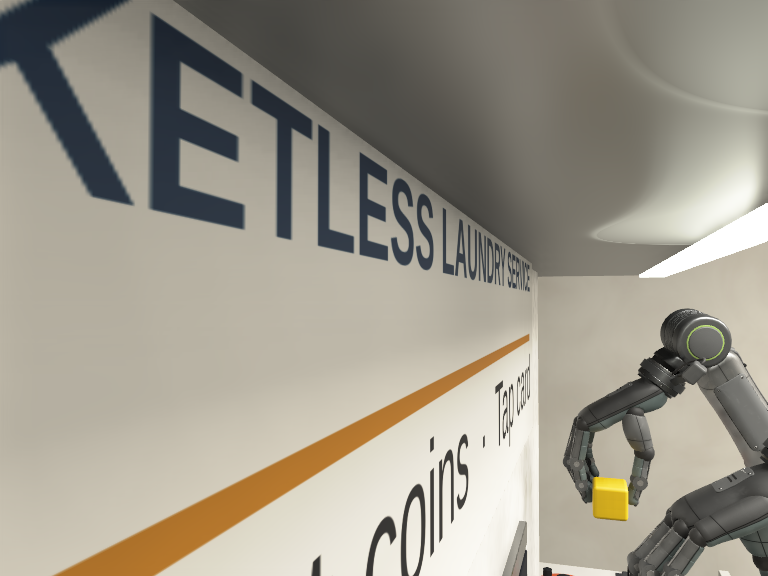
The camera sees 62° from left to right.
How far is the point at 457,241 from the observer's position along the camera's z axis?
40.0cm

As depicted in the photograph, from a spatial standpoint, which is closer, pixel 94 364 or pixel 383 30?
pixel 94 364

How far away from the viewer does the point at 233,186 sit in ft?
0.48

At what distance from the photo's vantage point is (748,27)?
138 millimetres

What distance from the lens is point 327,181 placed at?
0.20m

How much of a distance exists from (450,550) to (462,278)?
6.50 inches

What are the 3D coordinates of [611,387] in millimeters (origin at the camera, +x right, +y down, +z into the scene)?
(1066, 466, 3001)

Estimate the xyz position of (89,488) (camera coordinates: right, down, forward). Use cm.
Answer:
(-4.8, 3.2, 10.4)

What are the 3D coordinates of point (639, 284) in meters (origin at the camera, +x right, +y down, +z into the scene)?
(1.187, -0.016, 2.975)

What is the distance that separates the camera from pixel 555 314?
3.09m

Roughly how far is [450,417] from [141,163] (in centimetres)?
29.0

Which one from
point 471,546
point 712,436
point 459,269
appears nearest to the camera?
point 459,269

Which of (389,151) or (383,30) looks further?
(389,151)

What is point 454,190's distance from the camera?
1.100ft

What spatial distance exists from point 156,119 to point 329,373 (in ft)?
0.34

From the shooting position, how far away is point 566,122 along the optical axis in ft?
0.69

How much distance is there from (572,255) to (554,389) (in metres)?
2.43

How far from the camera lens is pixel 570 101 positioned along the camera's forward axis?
188mm

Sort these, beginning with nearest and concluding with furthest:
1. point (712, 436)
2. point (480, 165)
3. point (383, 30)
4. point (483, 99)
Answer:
1. point (383, 30)
2. point (483, 99)
3. point (480, 165)
4. point (712, 436)

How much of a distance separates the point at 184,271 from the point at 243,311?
0.081 feet

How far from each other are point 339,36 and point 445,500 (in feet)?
0.93

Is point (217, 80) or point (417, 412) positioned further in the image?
point (417, 412)

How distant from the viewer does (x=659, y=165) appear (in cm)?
27.5
